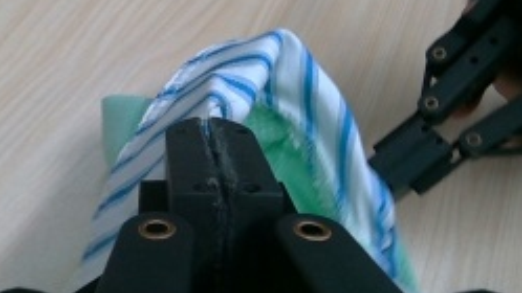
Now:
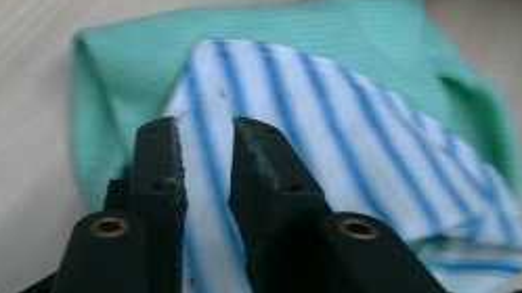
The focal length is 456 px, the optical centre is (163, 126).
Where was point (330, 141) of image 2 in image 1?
hidden
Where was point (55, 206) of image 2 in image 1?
out of view
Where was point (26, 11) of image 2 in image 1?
out of view
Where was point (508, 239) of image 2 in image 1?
out of view
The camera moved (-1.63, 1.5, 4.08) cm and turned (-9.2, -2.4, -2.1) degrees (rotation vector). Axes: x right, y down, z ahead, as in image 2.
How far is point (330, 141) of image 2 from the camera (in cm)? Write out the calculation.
Same point in image 1: hidden, so can't triangulate
Estimated depth ~ 12.6 cm
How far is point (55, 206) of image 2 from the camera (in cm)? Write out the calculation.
Same point in image 1: out of view, so can't triangulate
Estimated depth ~ 15.9 cm
